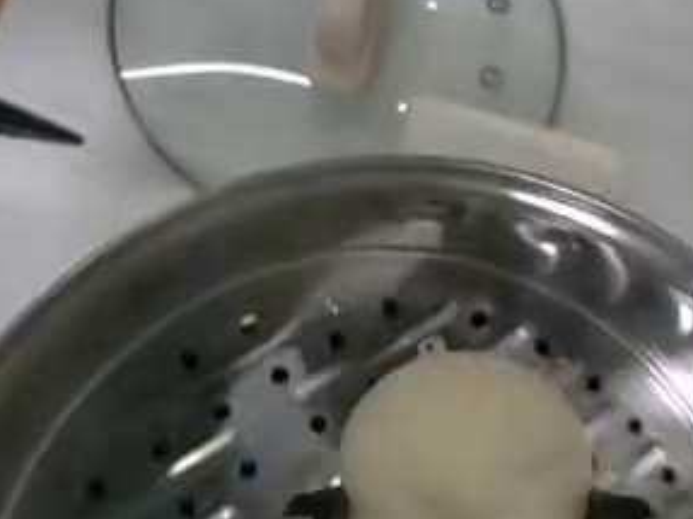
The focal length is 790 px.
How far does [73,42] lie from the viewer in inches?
19.90

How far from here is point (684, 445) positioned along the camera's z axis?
11.11 inches

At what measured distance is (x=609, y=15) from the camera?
52.5cm

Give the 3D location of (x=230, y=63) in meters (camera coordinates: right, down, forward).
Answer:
(-0.069, -0.118, 0.500)

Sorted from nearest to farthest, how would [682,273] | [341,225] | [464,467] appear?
1. [464,467]
2. [682,273]
3. [341,225]

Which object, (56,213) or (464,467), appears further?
(56,213)

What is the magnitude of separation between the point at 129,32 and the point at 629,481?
0.393 m

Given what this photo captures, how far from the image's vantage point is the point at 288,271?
0.975 ft

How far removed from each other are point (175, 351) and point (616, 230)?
161 millimetres

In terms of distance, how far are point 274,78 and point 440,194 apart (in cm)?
26.5

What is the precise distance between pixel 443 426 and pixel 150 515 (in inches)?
4.67

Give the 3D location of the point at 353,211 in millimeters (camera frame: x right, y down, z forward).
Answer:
(3, -16, 269)

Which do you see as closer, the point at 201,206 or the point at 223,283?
the point at 201,206

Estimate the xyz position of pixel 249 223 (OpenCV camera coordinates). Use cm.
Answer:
(-3.1, -1.2, 27.1)

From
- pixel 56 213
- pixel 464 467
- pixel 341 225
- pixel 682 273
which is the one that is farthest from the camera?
pixel 56 213

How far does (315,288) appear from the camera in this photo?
304 millimetres

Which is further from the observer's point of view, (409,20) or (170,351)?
(409,20)

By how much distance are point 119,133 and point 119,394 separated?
0.242 metres

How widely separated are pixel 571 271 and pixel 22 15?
15.30 inches

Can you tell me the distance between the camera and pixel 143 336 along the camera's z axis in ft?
0.933

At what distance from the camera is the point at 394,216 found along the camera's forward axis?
27.5 cm

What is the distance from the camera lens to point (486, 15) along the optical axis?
512 mm

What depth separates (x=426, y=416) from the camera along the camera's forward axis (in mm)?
222
